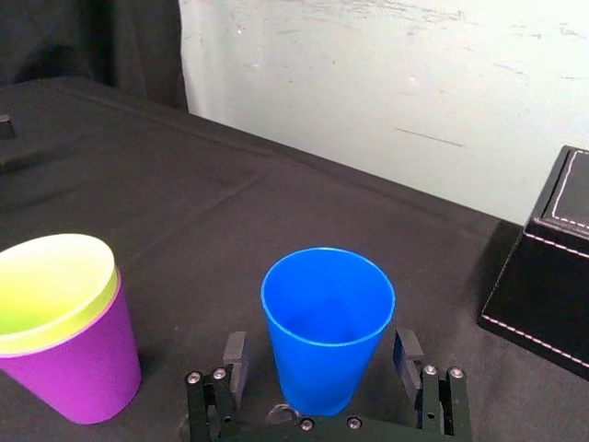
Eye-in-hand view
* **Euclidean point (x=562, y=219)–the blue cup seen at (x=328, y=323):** 14.6 cm.
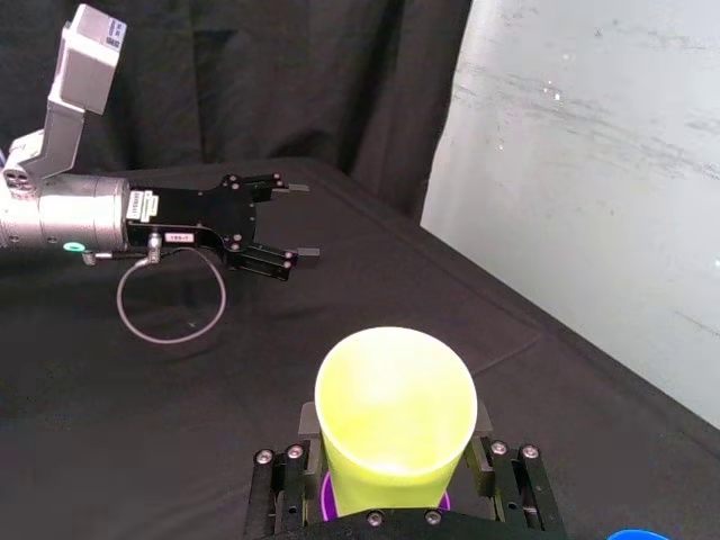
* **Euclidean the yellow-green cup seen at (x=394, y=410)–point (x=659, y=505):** 26.9 cm.
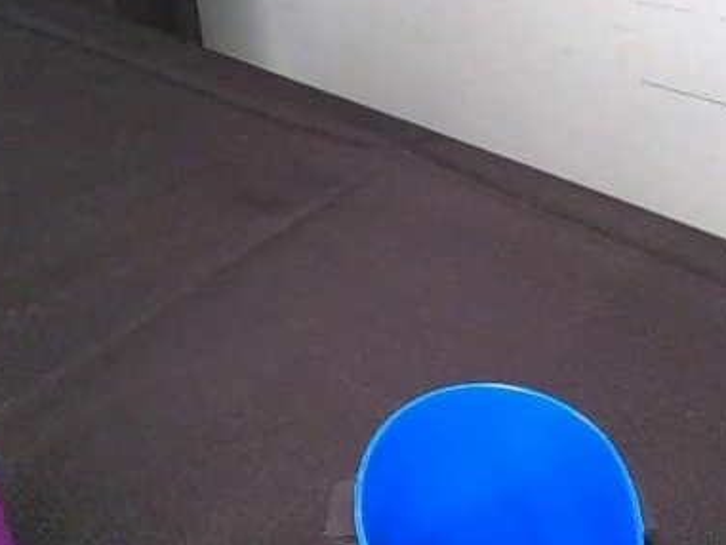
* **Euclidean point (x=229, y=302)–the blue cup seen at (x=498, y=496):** 18.0 cm.
